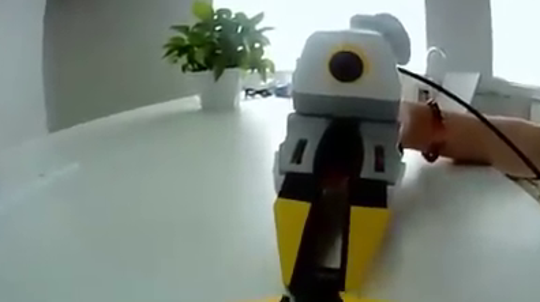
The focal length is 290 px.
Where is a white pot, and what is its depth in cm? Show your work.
Location: (218, 95)
Edges: (197, 93), (241, 88)
Size in the image = √((241 − 197)² + (93 − 88)²) = 44 px
Real size ≈ 14.1 cm
Depth = focal length × real size / size in the image = 290 × 14.1 / 44 = 92.9 cm
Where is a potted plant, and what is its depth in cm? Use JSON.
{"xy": [218, 48], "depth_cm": 78.1}
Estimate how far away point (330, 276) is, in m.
0.137
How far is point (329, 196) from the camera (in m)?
0.248
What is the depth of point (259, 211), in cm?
22.9
